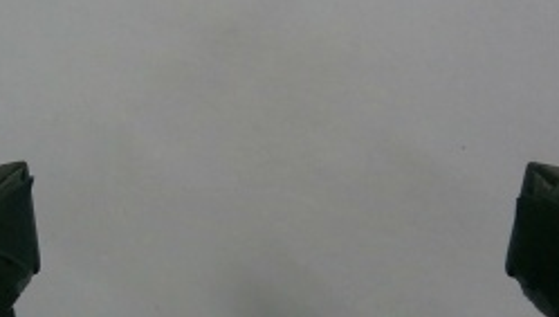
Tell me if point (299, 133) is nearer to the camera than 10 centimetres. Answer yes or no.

no

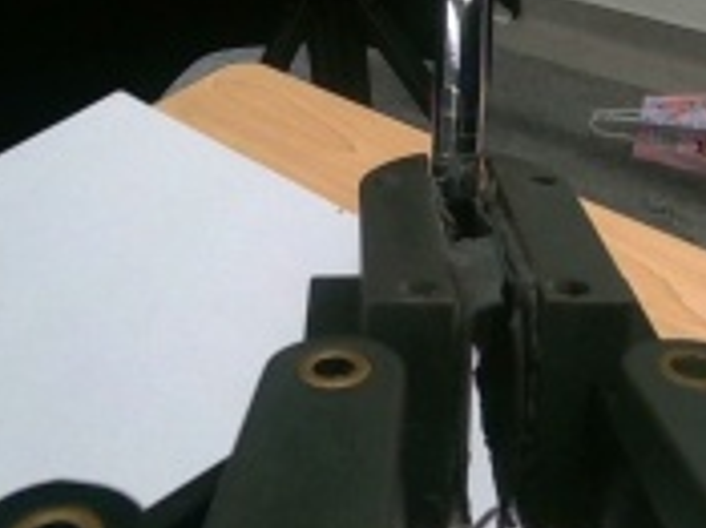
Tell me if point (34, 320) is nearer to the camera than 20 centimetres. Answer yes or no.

no

